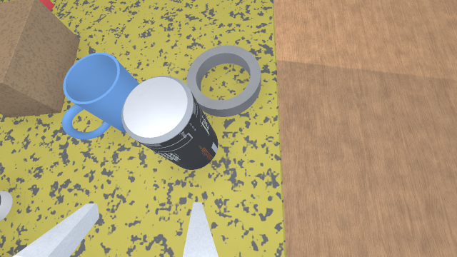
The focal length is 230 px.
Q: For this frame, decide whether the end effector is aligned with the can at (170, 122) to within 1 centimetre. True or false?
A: false
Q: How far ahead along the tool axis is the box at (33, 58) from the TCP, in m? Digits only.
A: 0.244
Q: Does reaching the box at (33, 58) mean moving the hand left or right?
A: left
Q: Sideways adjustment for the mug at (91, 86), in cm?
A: 13.0 to the left
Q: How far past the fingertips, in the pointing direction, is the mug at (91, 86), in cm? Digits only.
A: 20.7
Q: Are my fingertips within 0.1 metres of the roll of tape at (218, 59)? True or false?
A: false
